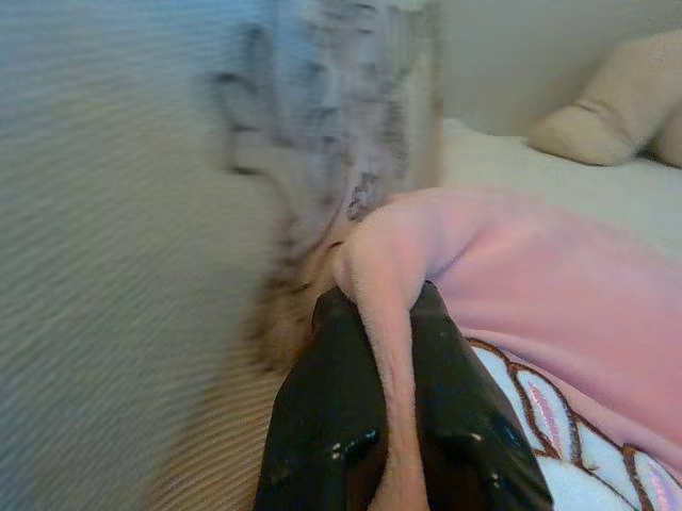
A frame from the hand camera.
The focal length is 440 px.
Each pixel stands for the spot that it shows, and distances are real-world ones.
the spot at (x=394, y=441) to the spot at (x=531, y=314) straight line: 0.064 m.
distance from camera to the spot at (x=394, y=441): 0.061 m.
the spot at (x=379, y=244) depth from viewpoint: 0.084 m.
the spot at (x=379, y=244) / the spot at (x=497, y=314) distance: 0.042 m.
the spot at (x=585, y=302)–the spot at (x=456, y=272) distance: 0.038 m.
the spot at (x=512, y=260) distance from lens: 0.116 m.
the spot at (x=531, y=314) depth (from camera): 0.110 m.
